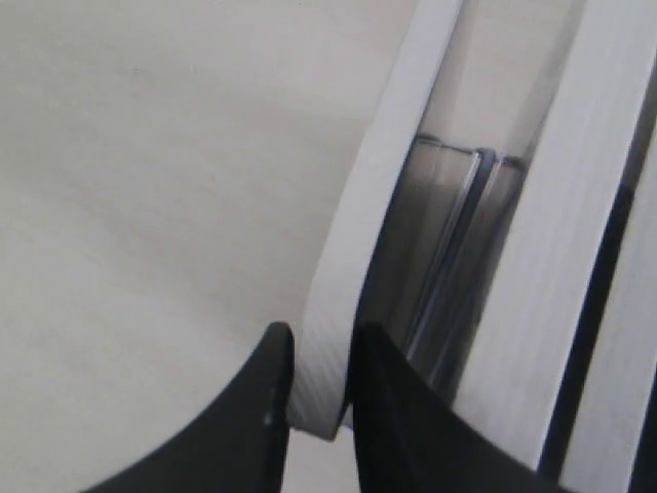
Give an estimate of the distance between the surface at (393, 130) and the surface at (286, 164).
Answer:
About 249 millimetres apart.
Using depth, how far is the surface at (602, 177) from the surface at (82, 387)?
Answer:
They're about 320 millimetres apart.
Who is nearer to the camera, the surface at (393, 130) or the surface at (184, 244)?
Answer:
The surface at (393, 130) sits closer.
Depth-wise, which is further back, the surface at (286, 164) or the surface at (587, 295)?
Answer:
The surface at (286, 164).
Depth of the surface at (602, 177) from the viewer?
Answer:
Close to 100 millimetres.
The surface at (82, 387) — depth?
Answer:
I'd say 319 millimetres.
